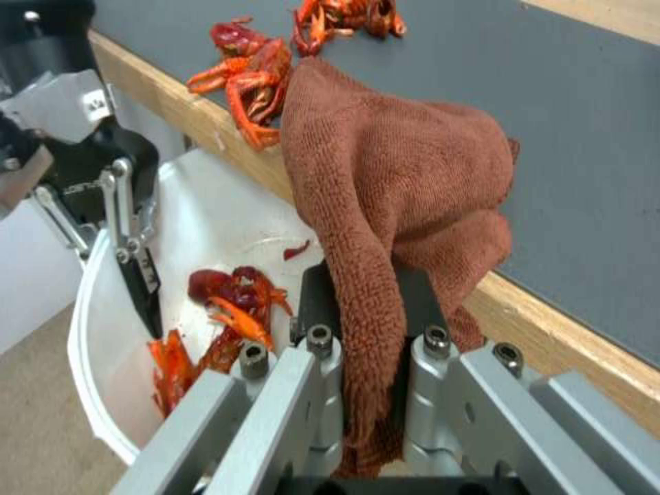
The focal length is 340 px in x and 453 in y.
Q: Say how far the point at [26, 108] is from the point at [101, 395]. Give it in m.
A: 0.132
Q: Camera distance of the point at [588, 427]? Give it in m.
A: 0.066
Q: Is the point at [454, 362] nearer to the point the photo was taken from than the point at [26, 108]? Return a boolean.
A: true
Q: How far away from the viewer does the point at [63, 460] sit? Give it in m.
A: 0.755
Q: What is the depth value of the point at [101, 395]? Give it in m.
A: 0.201
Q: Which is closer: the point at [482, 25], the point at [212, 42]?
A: point at [212, 42]
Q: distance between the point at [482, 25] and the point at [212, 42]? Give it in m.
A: 0.283
